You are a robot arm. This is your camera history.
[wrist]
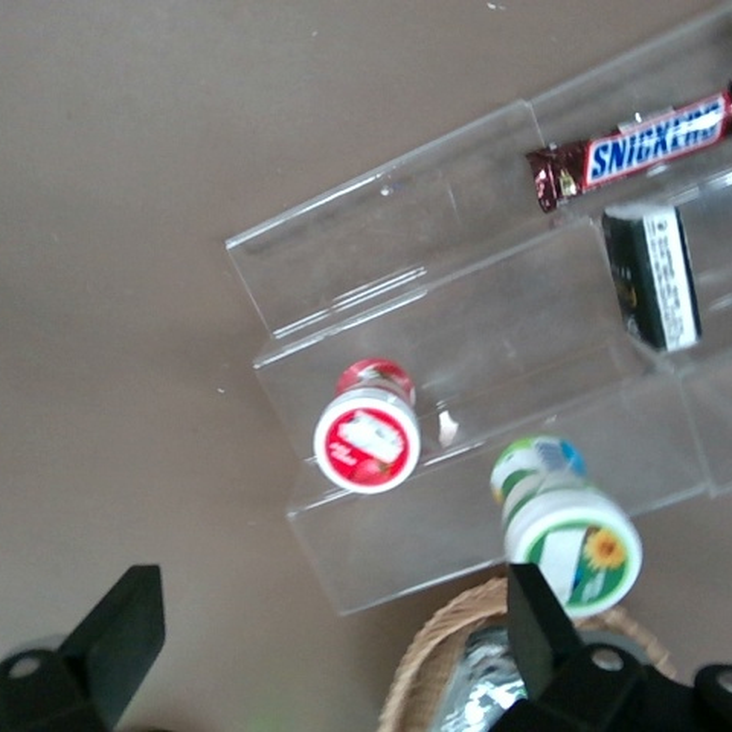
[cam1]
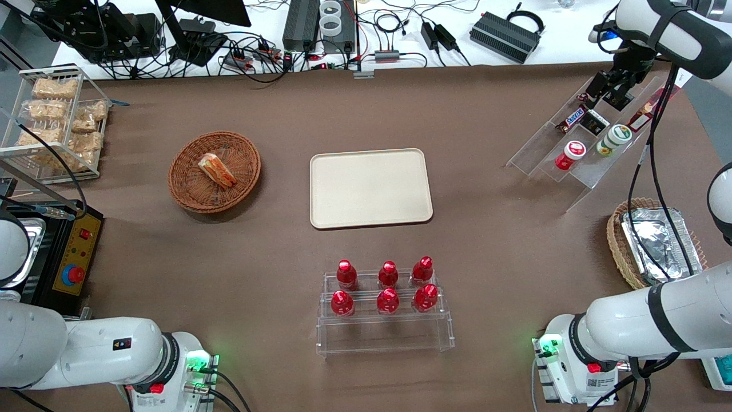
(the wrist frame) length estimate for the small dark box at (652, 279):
3.1 in
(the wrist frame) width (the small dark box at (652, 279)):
1.6 in
